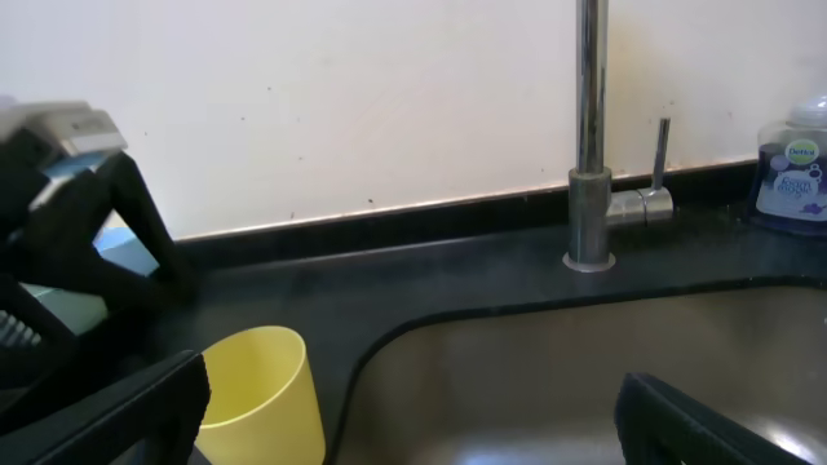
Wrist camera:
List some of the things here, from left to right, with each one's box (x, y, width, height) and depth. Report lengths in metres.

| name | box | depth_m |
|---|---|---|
| yellow cup | [196, 327, 130, 138] | 0.208 |
| stainless steel sink | [333, 288, 494, 177] | 0.394 |
| metal faucet | [563, 0, 110, 273] | 0.368 |
| purple soap bottle | [748, 93, 79, 143] | 0.390 |

